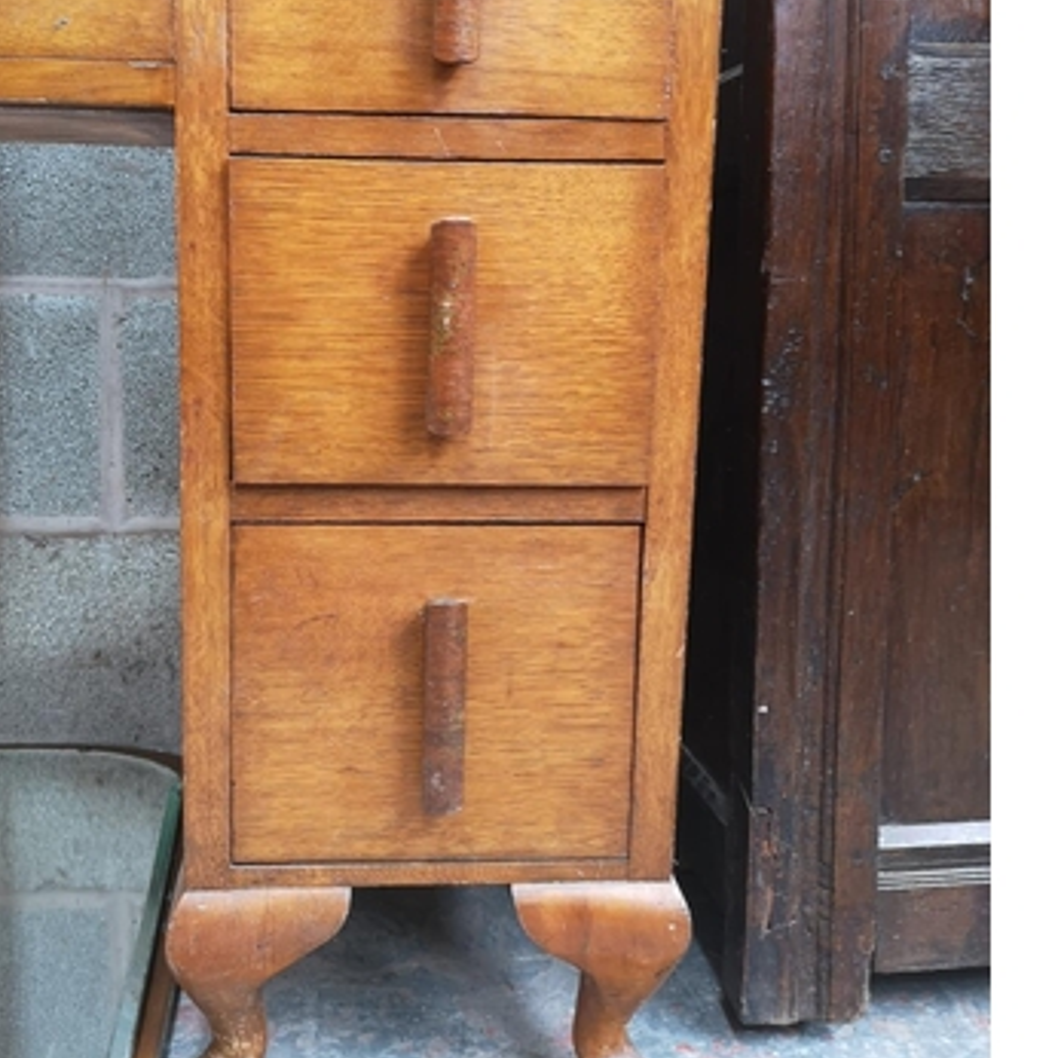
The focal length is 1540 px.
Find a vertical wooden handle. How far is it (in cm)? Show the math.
Pixel: (451, 325)
Edges: (447, 435), (454, 218)
Apparent size = sqrt((454 - 447)^2 + (435 - 218)^2) = 217 px
Actual size ≈ 11.4 cm
Depth = focal length * actual size / apparent size = 1540 * 11.4 / 217 = 80.9 cm
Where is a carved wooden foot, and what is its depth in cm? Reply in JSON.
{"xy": [236, 980], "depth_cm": 86.7}
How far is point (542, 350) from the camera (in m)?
0.828
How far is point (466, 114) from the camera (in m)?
0.811
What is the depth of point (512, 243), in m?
0.819
